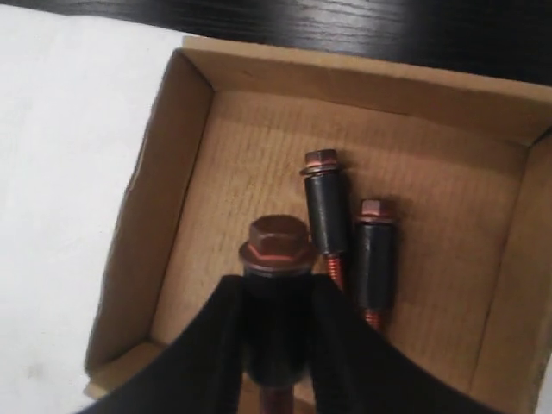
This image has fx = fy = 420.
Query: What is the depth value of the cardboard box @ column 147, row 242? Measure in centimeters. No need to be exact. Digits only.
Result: 21
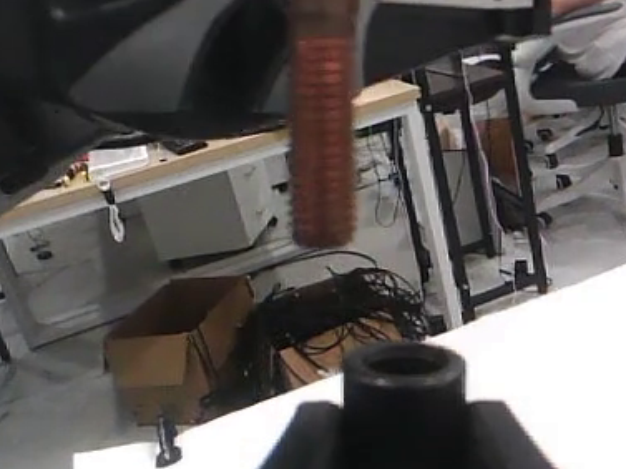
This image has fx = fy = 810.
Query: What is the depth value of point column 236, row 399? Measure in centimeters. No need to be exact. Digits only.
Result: 225
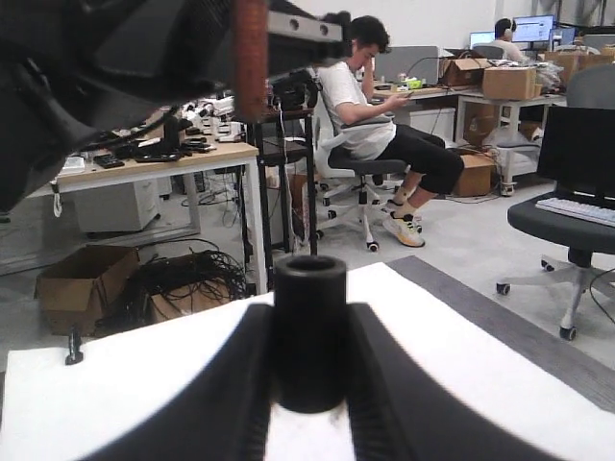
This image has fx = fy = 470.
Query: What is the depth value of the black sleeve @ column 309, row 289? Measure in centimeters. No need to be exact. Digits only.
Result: 11
